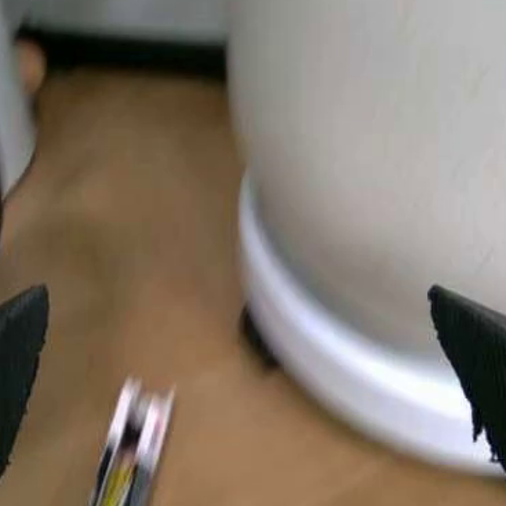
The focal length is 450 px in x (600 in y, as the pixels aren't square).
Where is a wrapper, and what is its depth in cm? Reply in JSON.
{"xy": [122, 487], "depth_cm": 39.8}
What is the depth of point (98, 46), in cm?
94.5
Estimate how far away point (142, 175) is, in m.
0.730
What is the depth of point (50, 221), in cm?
68.0
